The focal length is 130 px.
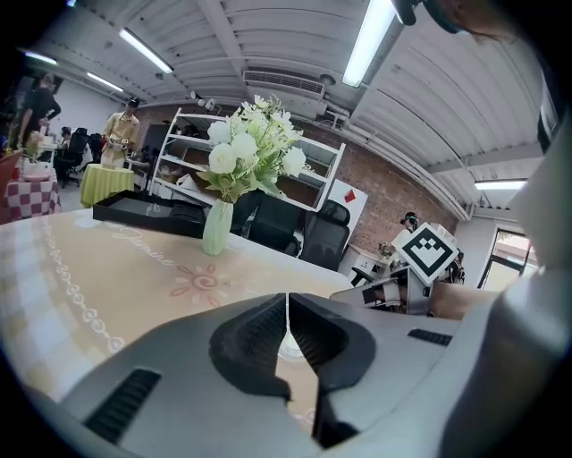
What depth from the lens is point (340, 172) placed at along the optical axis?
7.264ft

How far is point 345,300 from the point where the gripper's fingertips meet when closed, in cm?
11.9

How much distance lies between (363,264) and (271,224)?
4.951 feet

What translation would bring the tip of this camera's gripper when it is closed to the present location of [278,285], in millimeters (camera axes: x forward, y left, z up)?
(173, 24, -72)

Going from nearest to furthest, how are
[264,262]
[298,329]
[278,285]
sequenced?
[298,329], [278,285], [264,262]

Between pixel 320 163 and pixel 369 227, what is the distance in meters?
1.489

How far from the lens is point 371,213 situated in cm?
226.9

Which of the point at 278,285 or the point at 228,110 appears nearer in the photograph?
the point at 278,285

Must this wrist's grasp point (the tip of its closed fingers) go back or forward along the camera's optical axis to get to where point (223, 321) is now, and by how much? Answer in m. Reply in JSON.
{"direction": "back", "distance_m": 0.044}

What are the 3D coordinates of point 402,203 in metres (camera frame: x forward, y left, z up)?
(2.173, -2.327, 0.506)

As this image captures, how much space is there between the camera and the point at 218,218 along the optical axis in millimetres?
262

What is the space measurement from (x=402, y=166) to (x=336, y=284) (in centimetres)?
285.1

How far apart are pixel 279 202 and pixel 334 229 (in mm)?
694

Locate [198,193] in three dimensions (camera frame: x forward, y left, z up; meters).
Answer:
(2.051, 1.487, 0.605)

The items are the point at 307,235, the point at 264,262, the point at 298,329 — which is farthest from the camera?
the point at 307,235

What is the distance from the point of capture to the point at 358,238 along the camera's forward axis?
2.359m

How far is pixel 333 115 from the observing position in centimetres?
167.3

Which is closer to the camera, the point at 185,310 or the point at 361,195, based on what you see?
the point at 185,310

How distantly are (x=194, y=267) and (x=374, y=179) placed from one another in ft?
9.314

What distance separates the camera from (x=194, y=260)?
0.776 ft

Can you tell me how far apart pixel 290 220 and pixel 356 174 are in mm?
1639

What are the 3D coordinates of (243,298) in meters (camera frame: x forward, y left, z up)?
(0.207, 0.070, -0.117)

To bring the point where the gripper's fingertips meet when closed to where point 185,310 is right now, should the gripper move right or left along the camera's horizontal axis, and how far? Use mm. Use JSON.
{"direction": "left", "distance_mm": 137}

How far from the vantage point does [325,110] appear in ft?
5.452

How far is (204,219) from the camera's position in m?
0.403

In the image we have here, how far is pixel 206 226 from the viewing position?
267 mm

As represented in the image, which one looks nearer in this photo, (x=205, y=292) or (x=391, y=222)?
(x=205, y=292)
